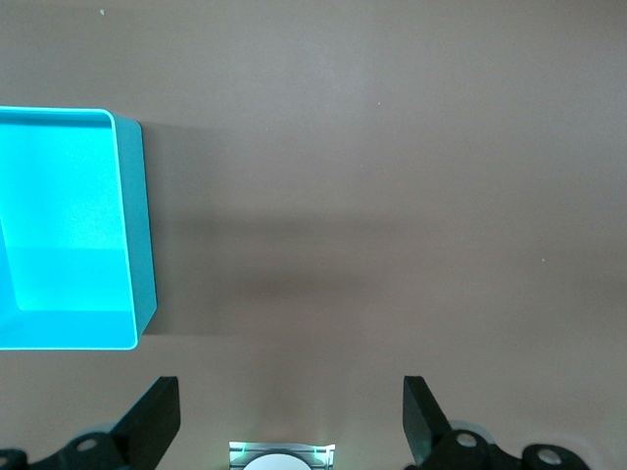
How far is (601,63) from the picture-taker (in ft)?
1.771

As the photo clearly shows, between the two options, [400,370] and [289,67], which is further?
[400,370]

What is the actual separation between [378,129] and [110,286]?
1.602 ft

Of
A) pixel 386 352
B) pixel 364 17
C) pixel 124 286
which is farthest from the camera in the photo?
pixel 386 352

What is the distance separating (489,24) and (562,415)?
0.695 m

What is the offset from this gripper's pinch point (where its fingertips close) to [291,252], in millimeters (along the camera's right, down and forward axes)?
(-29, -42, 438)

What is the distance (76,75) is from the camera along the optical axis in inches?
20.54

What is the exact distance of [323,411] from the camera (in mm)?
690

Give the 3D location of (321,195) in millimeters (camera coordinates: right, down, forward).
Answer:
(8, -67, 579)

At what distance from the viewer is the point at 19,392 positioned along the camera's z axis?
657 millimetres

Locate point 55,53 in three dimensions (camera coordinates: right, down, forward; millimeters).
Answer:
(-356, -254, 513)

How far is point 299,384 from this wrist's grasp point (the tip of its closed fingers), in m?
0.543

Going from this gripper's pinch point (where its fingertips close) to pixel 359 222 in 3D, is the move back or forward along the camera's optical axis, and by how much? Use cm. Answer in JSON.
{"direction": "forward", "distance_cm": 42.9}

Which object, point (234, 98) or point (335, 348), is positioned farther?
point (335, 348)

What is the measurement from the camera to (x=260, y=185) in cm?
57.2

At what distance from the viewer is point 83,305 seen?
61.7 centimetres

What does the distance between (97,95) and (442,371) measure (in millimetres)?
704

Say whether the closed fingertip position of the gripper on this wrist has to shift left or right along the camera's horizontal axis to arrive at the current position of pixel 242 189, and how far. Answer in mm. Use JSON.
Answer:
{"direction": "left", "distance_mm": 101}

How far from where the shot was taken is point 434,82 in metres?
0.539

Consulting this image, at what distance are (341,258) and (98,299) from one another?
40.1cm

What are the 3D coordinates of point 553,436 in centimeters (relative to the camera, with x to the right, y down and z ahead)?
(45.4, 37.9, 72.3)

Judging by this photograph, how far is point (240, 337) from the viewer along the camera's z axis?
64.2 cm

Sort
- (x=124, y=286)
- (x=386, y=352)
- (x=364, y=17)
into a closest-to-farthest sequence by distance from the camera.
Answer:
(x=364, y=17)
(x=124, y=286)
(x=386, y=352)

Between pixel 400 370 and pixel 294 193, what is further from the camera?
pixel 400 370

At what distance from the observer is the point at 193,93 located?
20.98 inches

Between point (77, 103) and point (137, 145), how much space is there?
10.6 centimetres

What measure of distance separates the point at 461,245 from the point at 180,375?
52.5 centimetres
